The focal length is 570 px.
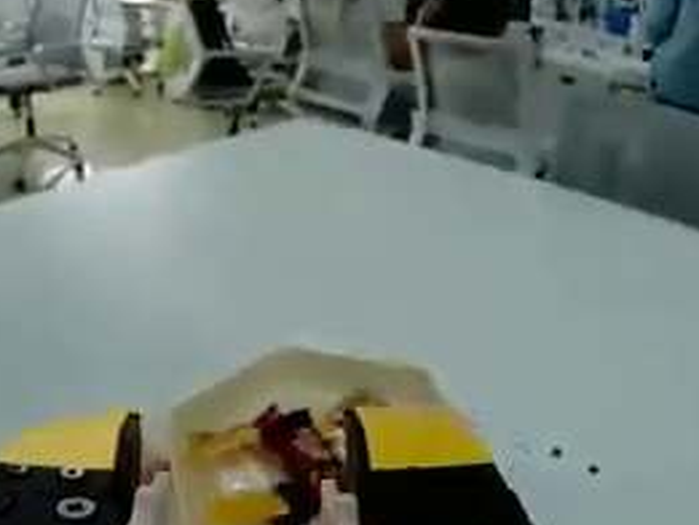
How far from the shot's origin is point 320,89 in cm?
234.6

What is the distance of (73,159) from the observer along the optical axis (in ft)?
8.572

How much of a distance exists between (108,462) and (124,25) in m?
4.528

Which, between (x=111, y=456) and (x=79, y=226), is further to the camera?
(x=79, y=226)

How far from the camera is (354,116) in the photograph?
2.181m

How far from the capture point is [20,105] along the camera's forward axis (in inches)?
100.81

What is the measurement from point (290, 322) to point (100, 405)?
194mm

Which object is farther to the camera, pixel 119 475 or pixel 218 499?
pixel 218 499

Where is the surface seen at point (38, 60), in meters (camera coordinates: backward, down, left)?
(-2.308, -0.945, 1.490)

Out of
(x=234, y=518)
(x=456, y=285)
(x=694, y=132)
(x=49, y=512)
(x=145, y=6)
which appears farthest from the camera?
(x=145, y=6)

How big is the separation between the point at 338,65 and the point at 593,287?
1.835m

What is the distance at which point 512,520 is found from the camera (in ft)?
0.251

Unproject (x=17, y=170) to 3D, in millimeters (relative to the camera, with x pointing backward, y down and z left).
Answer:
(-2492, -421, 1671)

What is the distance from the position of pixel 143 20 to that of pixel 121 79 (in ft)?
1.723

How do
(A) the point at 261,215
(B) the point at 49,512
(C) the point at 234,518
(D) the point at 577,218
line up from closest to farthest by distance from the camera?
(B) the point at 49,512, (C) the point at 234,518, (A) the point at 261,215, (D) the point at 577,218

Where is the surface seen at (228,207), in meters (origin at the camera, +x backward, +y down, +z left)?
(-0.728, -0.071, 0.157)

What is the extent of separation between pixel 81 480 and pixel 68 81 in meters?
2.769

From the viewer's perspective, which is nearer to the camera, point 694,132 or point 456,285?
point 456,285

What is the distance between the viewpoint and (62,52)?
2376 mm

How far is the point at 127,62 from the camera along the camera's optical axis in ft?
13.362

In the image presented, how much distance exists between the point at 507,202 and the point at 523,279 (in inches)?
9.02

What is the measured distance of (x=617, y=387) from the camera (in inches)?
18.80

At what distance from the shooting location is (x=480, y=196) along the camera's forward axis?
84.8 centimetres
